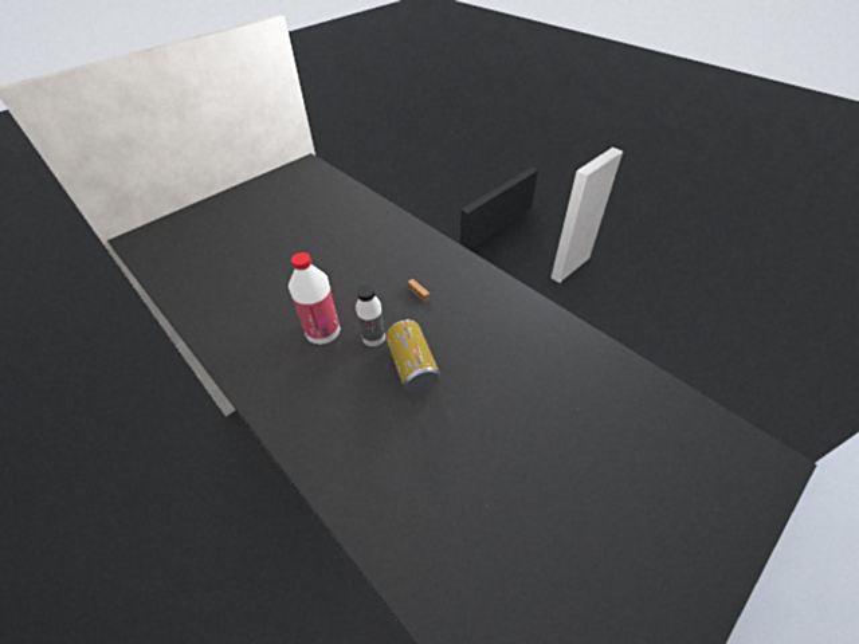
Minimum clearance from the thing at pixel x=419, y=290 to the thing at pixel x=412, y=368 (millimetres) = 97
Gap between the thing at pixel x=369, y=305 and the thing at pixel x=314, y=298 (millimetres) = 49
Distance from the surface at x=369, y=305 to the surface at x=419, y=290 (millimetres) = 170
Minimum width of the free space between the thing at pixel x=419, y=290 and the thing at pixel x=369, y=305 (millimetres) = 112
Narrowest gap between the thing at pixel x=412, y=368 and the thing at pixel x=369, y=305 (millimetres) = 16
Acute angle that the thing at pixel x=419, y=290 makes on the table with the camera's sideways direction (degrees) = 51
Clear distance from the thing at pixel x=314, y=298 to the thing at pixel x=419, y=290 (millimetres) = 168
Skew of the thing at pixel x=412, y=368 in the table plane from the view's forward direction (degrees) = 18
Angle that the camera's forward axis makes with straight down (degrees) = 42
